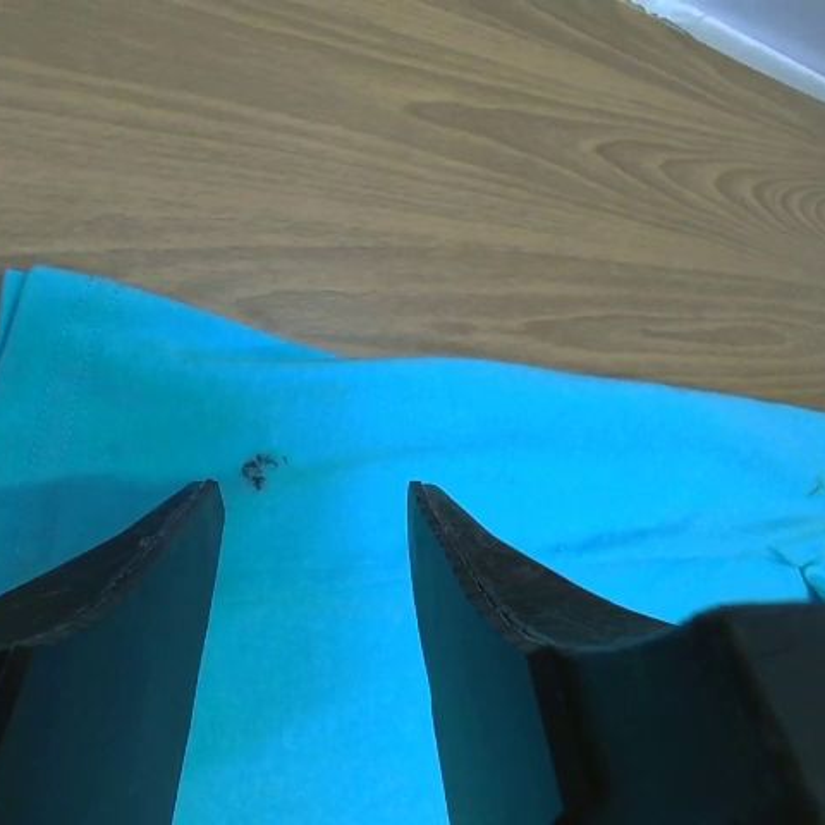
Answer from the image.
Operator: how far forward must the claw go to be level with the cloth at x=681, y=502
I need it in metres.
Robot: Still 0.075 metres.
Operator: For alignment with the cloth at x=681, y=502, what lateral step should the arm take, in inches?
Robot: Close to 6.1 inches to the right.
